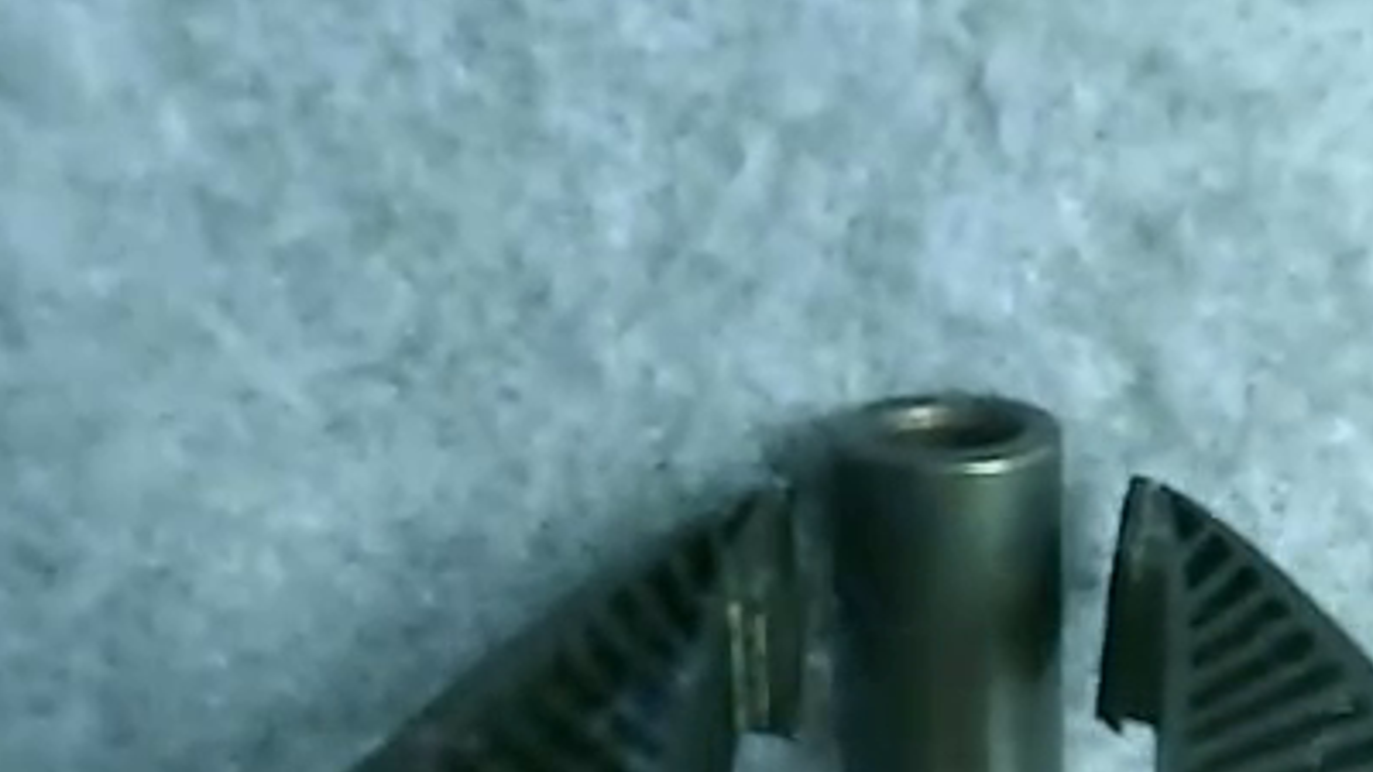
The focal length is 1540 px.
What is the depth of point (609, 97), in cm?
11.8
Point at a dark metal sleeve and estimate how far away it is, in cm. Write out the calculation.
Pixel: (945, 485)
Endpoints: (840, 641), (1060, 638)
Apparent size = √((1060 − 840)² + (641 − 638)²) = 220 px
True size ≈ 1.6 cm
Distance = focal length × true size / apparent size = 1540 × 1.6 / 220 = 11.2 cm
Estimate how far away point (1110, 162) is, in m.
0.122
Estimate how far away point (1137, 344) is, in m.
0.125
